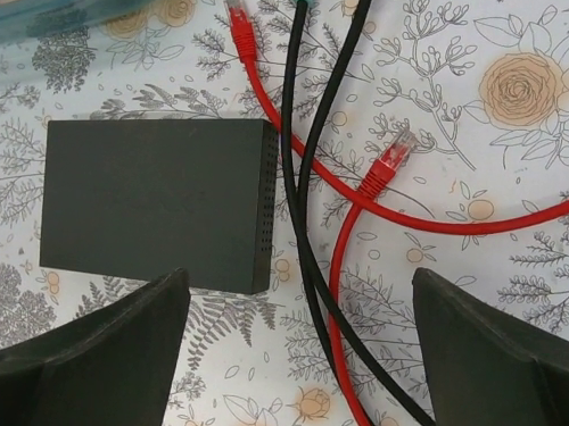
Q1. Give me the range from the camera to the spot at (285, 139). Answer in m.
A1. ~0.248 m

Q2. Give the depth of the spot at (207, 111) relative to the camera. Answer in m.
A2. ~0.292 m

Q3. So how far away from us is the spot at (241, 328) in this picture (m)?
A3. ~0.280 m

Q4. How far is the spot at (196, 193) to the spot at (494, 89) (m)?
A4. ~0.174 m

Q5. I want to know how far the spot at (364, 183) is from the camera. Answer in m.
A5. ~0.244 m

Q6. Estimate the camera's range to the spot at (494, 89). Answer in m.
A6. ~0.232 m

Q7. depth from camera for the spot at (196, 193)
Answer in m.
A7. ~0.264 m

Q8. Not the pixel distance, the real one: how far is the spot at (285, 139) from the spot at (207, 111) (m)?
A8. ~0.071 m

